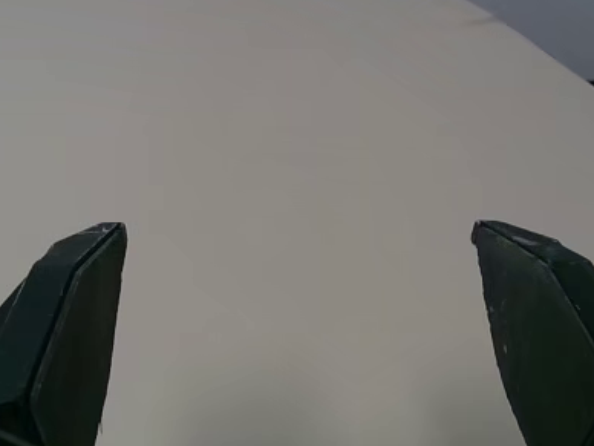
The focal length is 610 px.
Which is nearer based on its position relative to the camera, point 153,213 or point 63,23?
point 153,213

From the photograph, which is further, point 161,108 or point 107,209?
point 161,108

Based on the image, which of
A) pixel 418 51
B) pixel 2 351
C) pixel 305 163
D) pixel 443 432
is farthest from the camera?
pixel 418 51

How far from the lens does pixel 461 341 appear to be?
0.734ft

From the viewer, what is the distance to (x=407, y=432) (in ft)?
0.639

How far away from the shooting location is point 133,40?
436mm

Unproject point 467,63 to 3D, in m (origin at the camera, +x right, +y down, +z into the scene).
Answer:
(0.112, -0.105, 0.404)

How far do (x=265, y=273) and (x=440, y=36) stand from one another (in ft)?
0.891

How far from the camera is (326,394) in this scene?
0.671 feet

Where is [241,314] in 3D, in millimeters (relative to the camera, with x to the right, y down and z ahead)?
(-22, 35, 231)

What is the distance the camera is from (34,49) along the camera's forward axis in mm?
425

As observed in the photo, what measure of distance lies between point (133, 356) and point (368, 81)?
23.9cm

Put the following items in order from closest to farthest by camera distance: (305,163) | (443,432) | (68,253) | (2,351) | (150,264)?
(2,351), (68,253), (443,432), (150,264), (305,163)

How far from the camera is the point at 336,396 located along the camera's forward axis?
20.4 cm

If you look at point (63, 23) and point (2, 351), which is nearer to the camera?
point (2, 351)

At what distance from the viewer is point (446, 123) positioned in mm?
343

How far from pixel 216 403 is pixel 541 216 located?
170 millimetres

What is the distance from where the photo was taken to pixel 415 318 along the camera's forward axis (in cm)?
23.2

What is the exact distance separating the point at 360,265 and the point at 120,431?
114mm

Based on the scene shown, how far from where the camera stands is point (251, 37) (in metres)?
0.440

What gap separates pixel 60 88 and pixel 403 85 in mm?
219

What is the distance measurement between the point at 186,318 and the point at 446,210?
13.0 cm

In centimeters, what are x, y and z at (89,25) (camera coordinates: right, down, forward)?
(-16.3, -15.6, 46.1)
